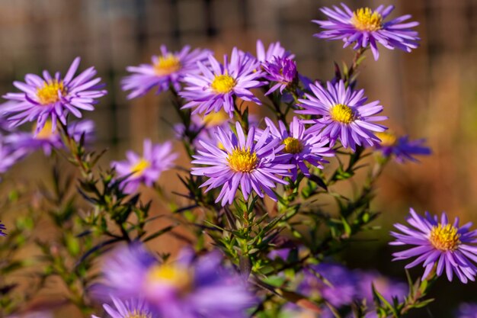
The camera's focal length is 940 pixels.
**Question:** How far does the purple aster flower seen at (368, 28) extend at its longest? Tell me briefly.
**Answer:** Around 3.6 cm, longest side.

**Question:** Set the gripper width for the aster bloom seen at (242, 164): how wide is it? Tell me briefly.
**Answer:** Around 3.1 cm across.

**Question:** The yellow disc floret seen at (171, 276): how long? Tell me briefly.
**Answer:** That's around 1.1 cm.

